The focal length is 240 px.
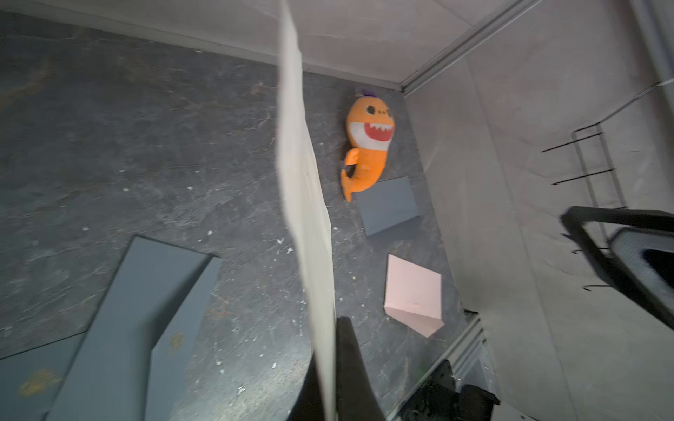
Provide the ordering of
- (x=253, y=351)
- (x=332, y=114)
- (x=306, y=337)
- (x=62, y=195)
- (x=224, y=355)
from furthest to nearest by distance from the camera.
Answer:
(x=332, y=114)
(x=306, y=337)
(x=253, y=351)
(x=224, y=355)
(x=62, y=195)

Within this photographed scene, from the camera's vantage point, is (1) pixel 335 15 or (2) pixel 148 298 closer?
(2) pixel 148 298

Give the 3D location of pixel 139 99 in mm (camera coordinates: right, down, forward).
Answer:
(-284, -138, 340)

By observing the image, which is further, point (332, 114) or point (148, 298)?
point (332, 114)

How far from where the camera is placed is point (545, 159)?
1.899ft

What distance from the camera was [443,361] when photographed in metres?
0.605

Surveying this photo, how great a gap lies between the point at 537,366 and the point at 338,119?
83.5 cm

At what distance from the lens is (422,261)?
647mm

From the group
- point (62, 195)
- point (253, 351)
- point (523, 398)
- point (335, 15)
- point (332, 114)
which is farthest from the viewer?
point (523, 398)

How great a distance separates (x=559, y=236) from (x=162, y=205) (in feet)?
2.745

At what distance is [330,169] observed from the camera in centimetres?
52.3

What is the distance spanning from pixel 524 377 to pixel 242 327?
82.3 cm

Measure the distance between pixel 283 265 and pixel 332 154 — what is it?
0.253m

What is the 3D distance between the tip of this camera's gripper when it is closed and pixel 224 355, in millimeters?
327

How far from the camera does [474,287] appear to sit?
29.91 inches

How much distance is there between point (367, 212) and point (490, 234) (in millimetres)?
415

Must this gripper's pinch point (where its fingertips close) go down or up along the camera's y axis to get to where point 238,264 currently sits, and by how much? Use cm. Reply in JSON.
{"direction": "down", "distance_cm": 4.3}

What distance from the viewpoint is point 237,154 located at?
1.339 ft

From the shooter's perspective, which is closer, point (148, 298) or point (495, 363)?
point (148, 298)

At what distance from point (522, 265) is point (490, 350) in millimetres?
294

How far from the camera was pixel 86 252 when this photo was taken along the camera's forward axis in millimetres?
277

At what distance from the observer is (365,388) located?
62 mm

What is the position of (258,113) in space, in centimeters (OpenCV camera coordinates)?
(-14.8, -15.6, 44.7)

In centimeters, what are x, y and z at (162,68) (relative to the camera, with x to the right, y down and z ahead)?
(-27.0, -19.3, 36.6)

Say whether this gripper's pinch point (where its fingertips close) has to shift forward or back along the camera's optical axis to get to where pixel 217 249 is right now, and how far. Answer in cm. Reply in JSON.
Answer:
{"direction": "forward", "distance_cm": 26.3}

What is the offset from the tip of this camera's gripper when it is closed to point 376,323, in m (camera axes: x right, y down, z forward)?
(0.087, 0.197, 0.413)

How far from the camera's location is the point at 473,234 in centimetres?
73.9
